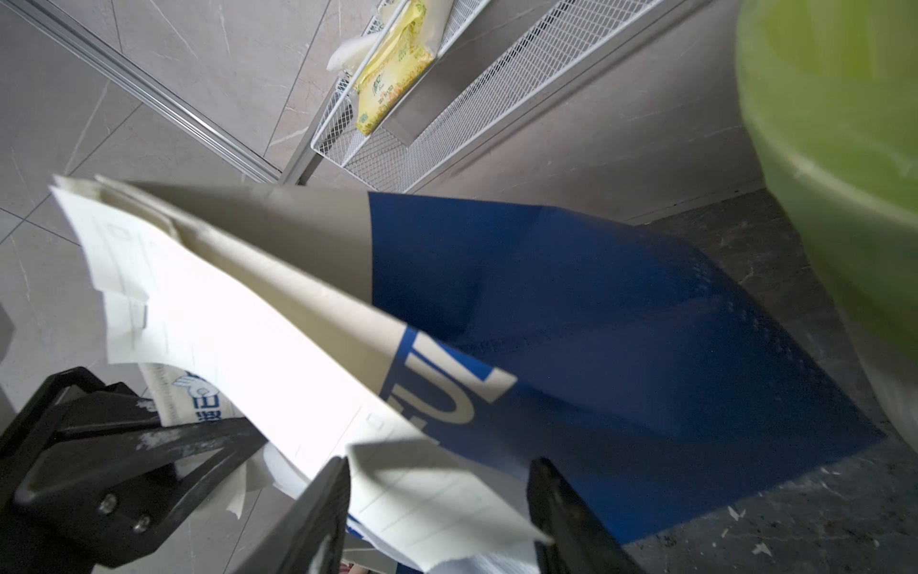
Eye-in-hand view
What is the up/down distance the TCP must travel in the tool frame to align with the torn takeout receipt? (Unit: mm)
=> up: 36
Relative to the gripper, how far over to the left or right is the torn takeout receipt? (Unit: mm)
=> left: 80
